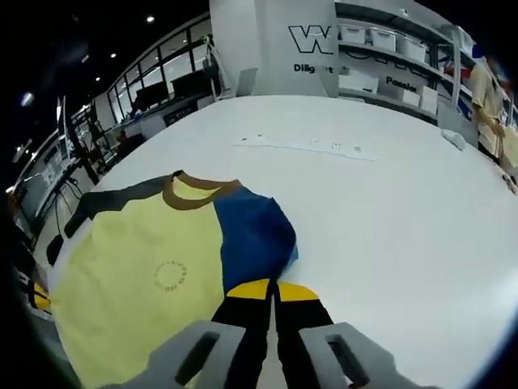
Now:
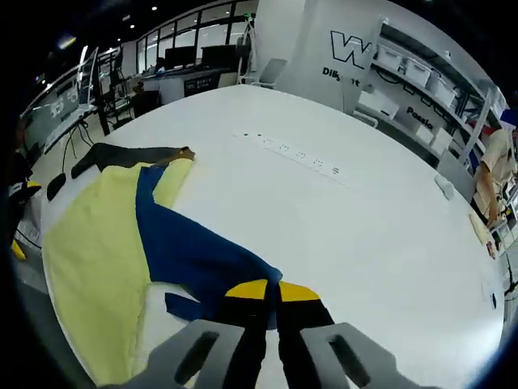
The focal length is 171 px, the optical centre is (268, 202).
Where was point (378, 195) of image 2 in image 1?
[264, 182]
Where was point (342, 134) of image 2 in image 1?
[243, 133]
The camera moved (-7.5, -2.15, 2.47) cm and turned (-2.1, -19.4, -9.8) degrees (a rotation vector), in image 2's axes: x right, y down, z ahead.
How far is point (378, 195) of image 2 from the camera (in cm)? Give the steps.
In image 1: (264, 182)
Lens distortion: too large to triangulate
Depth ~ 20.8 cm
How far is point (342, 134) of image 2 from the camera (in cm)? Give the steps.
In image 1: (243, 133)
Lens distortion: too large to triangulate
Depth ~ 36.1 cm
